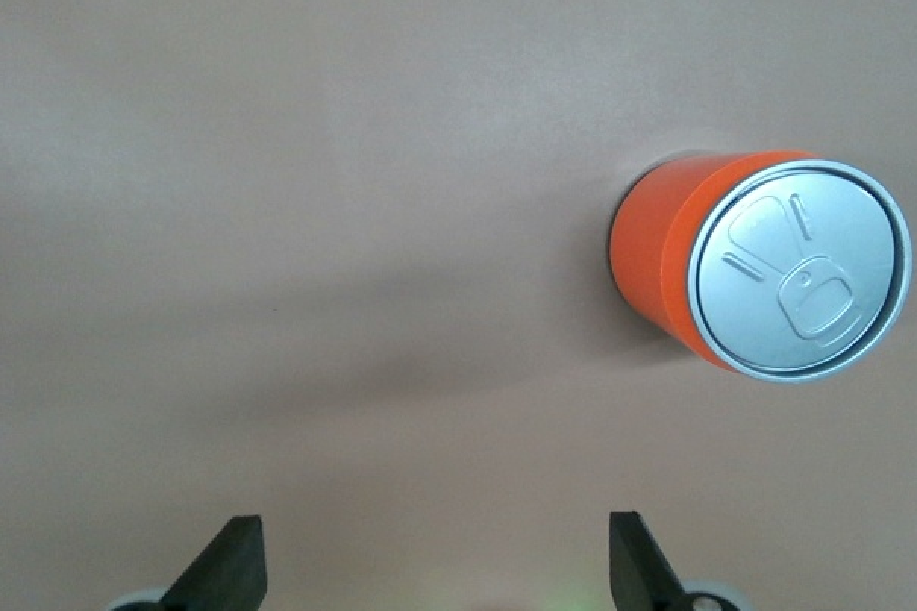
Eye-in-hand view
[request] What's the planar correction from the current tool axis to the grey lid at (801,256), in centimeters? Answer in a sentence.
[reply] In the tool frame, pointing the fingers straight at the grey lid at (801,256) calls for a shift of 25.0 centimeters to the right and 6.7 centimeters up.
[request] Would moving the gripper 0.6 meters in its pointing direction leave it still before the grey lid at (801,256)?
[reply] no
